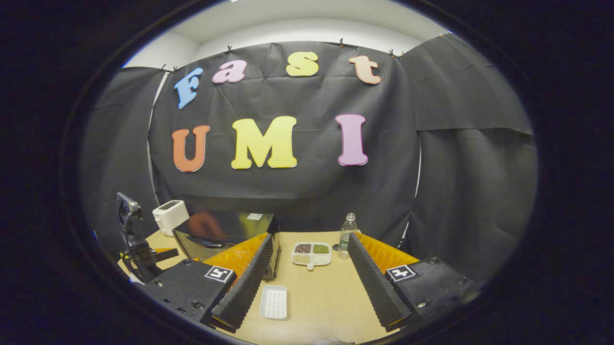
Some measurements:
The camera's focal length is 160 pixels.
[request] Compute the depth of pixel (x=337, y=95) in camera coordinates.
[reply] 27.6 inches.
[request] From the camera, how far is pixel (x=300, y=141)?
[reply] 29.4 inches.
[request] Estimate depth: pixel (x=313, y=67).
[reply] 26.5 inches.
